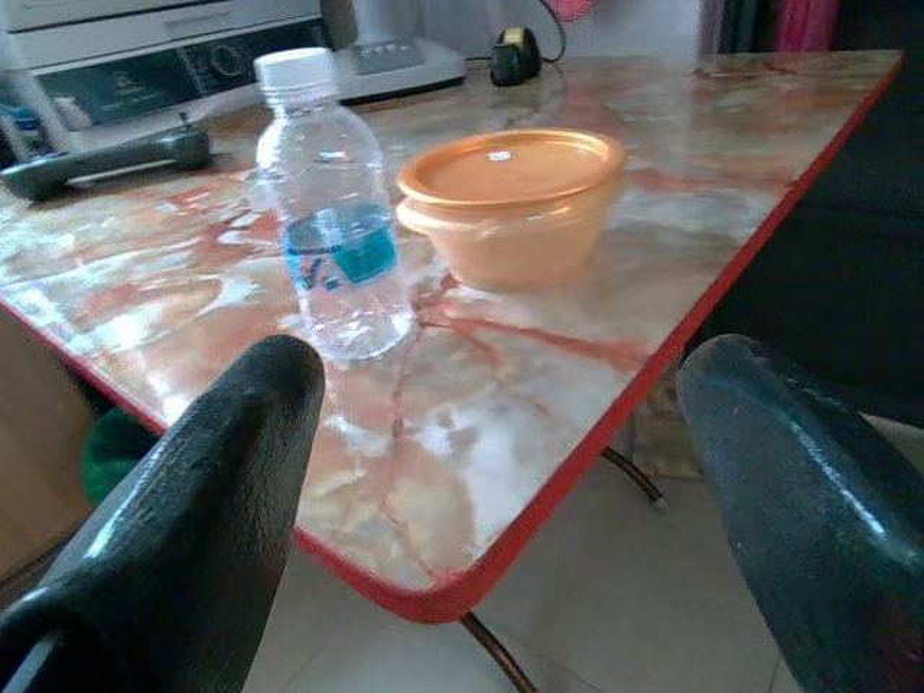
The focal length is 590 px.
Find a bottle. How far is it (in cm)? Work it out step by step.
Position in the image: (319, 155)
Opposite edges: (297, 50), (358, 357)
Span in pixels = √((358 - 297)² + (357 - 50)²) = 313 px
Real span ≈ 13.5 cm
Depth = focal length × real span / span in pixels = 590 × 13.5 / 313 = 25.4 cm
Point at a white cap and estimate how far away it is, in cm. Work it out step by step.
Position in the image: (303, 68)
Opposite edges: (258, 81), (334, 68)
Span in pixels = √((334 - 258)² + (81 - 68)²) = 77 px
Real span ≈ 3.0 cm
Depth = focal length × real span / span in pixels = 590 × 3.0 / 77 = 23.0 cm
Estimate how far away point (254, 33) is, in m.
1.12
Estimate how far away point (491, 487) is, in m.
0.21
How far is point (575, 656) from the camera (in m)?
0.88
